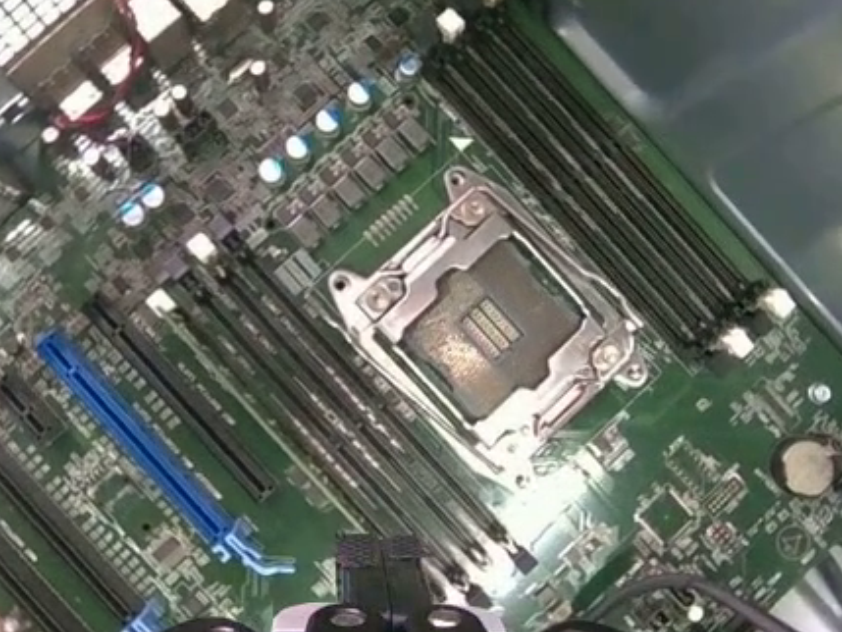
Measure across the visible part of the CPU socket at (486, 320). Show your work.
Real size ≈ 8.4 cm
Opposite edges: (408, 242), (578, 411)
Size in pixels = √((578 − 408)² + (411 − 242)²) = 240 px
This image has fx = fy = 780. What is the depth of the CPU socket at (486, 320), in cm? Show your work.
Depth = focal length × real size ÷ size in pixels = 780 × 8.4 ÷ 240 = 27.3 cm
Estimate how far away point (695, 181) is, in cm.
27.9
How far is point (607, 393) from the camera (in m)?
0.276
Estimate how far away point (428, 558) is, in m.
0.269
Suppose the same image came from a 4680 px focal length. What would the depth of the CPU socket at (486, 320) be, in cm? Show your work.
Depth = focal length × real size ÷ size in pixels = 4680 × 8.4 ÷ 240 = 163.8 cm
